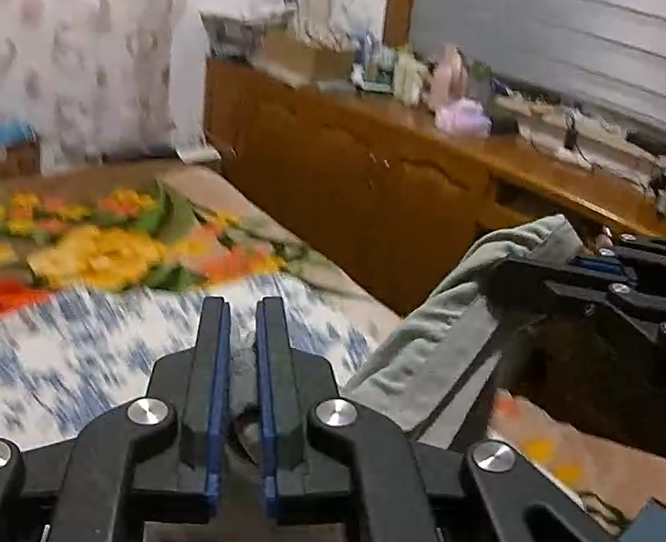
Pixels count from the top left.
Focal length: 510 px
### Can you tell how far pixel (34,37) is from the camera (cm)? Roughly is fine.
~159 cm

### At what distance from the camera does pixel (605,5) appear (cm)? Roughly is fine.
~135 cm

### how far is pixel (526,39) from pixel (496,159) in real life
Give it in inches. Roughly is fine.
~24 in

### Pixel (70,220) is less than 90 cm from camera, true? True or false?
false

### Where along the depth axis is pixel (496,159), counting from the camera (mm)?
~1367 mm

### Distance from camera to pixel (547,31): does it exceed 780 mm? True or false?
true

